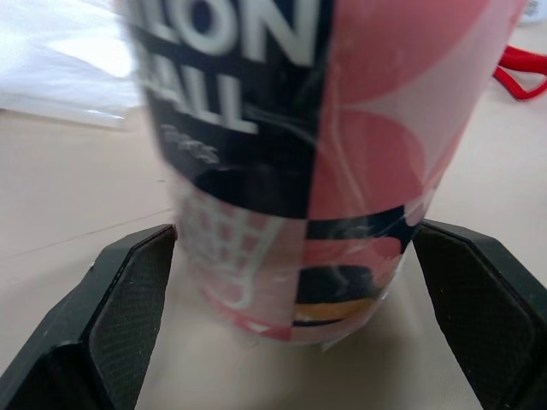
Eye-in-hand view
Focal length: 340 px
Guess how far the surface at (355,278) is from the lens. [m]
Looks like 0.071 meters.

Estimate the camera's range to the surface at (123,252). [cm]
About 7.1 centimeters from the camera.

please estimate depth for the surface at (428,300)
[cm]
Its depth is about 9.7 centimeters.

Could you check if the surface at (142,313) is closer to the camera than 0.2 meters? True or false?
True.

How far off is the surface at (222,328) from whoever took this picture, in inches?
Its depth is about 3.6 inches.

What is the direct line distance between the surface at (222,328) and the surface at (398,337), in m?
0.048 meters or so.

